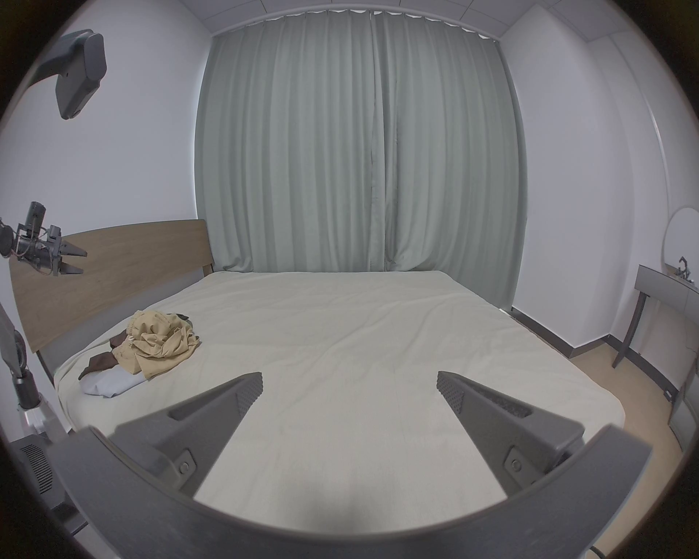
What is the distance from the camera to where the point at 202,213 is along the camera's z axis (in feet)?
4.254

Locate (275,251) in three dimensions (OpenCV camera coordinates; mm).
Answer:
(-590, -228, 1451)

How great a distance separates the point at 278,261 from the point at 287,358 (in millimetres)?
1107

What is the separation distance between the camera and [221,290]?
105.1 centimetres

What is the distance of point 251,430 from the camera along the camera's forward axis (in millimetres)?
294

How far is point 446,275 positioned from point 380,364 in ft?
3.677

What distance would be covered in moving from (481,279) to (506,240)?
1.334 ft

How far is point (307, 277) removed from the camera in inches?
52.76

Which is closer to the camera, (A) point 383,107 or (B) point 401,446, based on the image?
(B) point 401,446

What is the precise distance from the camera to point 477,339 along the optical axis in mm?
572

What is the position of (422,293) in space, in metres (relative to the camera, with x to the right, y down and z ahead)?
(0.408, 0.075, 1.007)

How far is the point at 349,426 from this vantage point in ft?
1.042

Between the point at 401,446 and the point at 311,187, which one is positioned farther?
the point at 311,187

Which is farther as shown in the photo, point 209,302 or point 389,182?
point 389,182

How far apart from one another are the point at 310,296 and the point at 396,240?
2.720 ft

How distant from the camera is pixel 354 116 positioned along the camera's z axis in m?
1.124

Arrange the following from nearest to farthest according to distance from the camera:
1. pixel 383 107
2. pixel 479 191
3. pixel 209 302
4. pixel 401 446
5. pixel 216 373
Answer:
pixel 401 446
pixel 216 373
pixel 209 302
pixel 383 107
pixel 479 191

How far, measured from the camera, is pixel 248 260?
1.495 meters

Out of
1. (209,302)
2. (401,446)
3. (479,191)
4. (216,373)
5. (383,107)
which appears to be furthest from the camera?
(479,191)

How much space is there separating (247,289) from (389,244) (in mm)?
1063

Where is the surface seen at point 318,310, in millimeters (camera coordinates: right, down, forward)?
(-135, 134, 827)

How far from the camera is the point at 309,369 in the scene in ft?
1.558

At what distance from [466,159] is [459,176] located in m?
0.174
